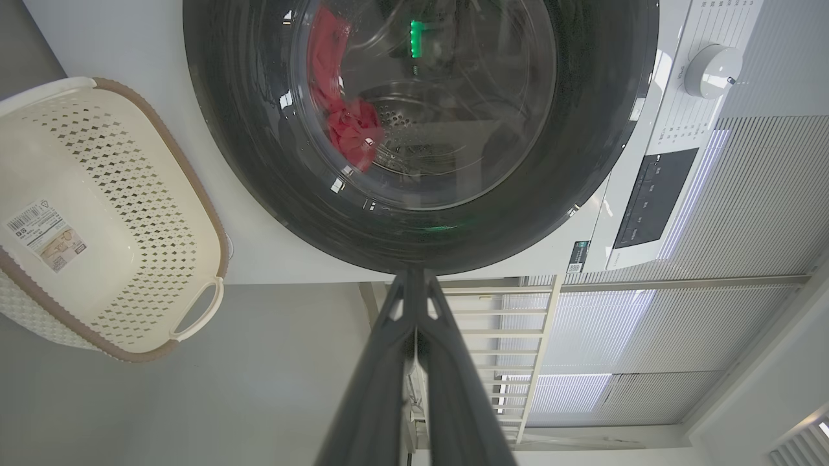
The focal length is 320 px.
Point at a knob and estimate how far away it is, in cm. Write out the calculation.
Location: (715, 66)
Opposite edges: (706, 98), (719, 44)
Apparent span = sqrt((719 - 706)^2 + (98 - 44)^2) = 56 px
Real span ≈ 5.6 cm
Depth = focal length * real span / apparent span = 320 * 5.6 / 56 = 32.0 cm
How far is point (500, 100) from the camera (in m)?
0.40
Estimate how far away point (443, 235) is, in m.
0.45
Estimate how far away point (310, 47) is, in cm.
37.6
